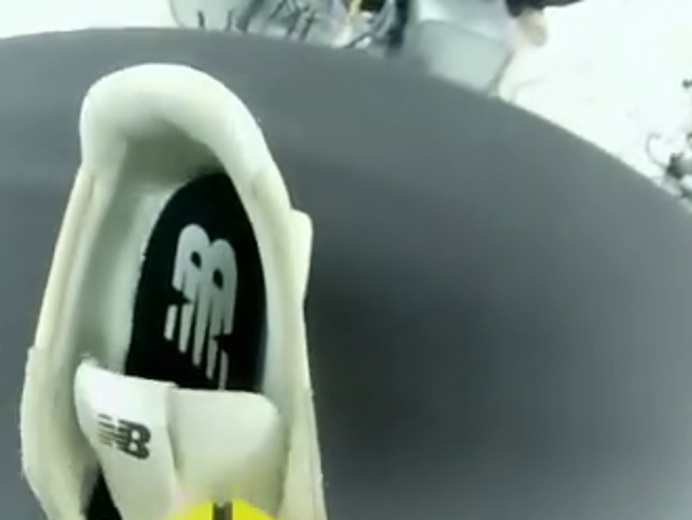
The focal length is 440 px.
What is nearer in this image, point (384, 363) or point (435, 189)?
point (384, 363)

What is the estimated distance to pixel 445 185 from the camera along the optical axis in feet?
0.768

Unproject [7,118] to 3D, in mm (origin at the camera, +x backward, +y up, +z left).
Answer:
(-201, 97, 193)

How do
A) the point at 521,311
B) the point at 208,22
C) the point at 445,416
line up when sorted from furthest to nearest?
the point at 208,22
the point at 521,311
the point at 445,416

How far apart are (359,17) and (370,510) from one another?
3.417ft

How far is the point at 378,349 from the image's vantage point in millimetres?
207

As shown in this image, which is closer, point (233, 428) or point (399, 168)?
point (233, 428)

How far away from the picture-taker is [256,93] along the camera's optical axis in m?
0.228

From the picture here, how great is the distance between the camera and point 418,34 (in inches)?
34.76

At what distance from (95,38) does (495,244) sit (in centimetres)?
26.4

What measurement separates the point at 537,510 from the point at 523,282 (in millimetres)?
125

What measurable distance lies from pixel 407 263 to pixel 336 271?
36 mm

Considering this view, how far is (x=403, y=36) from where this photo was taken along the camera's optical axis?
95.7cm

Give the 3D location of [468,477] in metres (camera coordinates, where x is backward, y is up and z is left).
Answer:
(-0.201, -0.105, -0.068)

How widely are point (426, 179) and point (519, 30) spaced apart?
1.421 m

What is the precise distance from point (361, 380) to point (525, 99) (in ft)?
4.257

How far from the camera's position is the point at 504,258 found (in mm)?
231

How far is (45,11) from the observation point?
1.050 metres

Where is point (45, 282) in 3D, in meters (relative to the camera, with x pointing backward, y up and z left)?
(-0.185, -0.007, 0.149)

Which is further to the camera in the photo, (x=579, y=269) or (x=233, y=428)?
(x=579, y=269)

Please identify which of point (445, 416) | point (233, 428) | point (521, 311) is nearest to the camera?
point (233, 428)

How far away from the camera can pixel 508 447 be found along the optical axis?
0.685 ft

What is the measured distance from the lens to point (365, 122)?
9.23 inches
